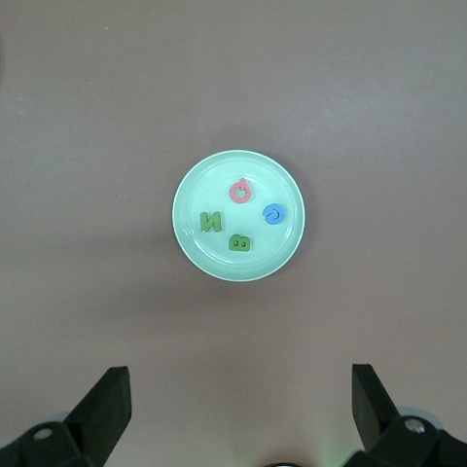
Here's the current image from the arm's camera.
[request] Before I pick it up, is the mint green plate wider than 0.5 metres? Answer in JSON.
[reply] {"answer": false}
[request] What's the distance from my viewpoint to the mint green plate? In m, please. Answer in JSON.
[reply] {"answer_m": 0.580}
